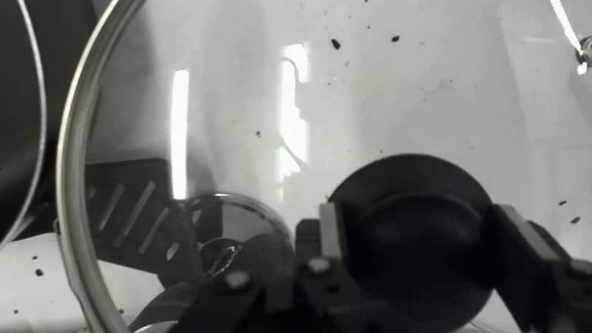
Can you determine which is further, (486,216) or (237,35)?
(237,35)

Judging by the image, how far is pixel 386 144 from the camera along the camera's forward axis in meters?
0.339

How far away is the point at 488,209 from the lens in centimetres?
15.9

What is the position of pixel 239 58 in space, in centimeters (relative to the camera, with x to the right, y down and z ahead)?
(-3.4, -6.6, 32.9)

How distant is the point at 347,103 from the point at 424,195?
19.4 centimetres

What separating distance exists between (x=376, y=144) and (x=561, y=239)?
0.473 ft

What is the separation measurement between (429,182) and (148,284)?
0.280 meters

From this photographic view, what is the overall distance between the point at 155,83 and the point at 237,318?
0.838 ft

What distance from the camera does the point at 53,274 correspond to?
1.257 ft

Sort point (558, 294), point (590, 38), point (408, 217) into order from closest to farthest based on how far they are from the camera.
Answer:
point (558, 294) → point (408, 217) → point (590, 38)

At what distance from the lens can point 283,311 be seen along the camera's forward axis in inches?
4.61

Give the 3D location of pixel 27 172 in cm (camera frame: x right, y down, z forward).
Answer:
(-17.0, 0.4, 34.3)

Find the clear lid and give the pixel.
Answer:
(430, 83)

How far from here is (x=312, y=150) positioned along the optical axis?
1.128 ft

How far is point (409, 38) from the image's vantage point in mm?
317

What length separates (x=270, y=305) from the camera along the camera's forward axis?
0.118m

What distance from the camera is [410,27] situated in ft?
1.034

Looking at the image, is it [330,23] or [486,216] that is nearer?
[486,216]
